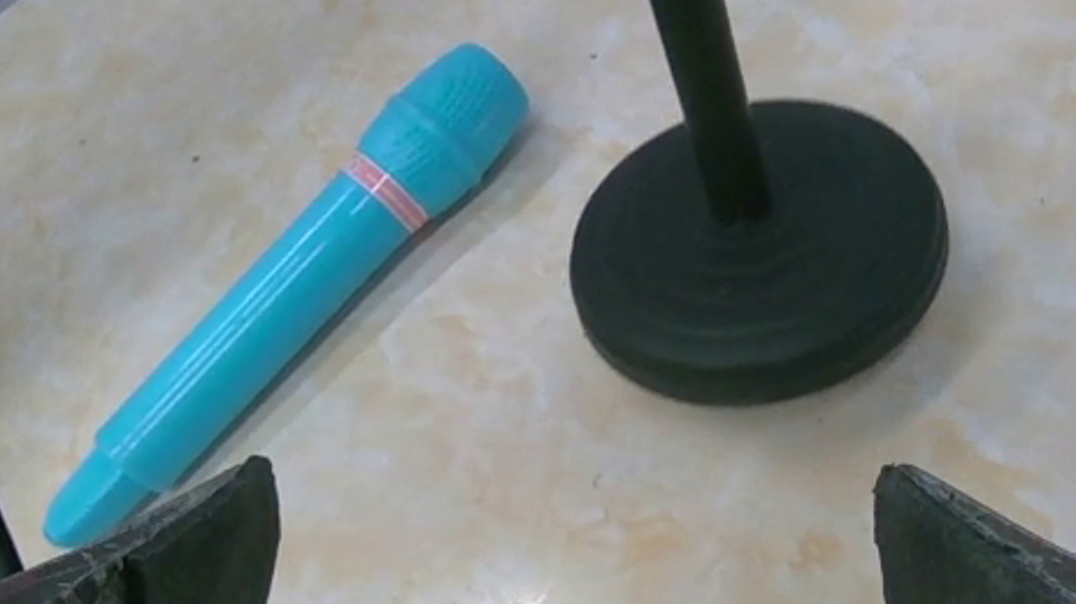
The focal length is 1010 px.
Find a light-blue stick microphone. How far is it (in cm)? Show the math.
Pixel: (447, 121)
Edges: (45, 532), (505, 69)
Size in the image = sqrt((505 - 45)^2 + (532 - 69)^2) = 653 px
Actual size ≈ 23.3 cm
Depth = focal length * actual size / size in the image = 1010 * 23.3 / 653 = 36.0 cm
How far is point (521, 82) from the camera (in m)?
0.42
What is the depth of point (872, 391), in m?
0.30
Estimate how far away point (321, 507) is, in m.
0.34
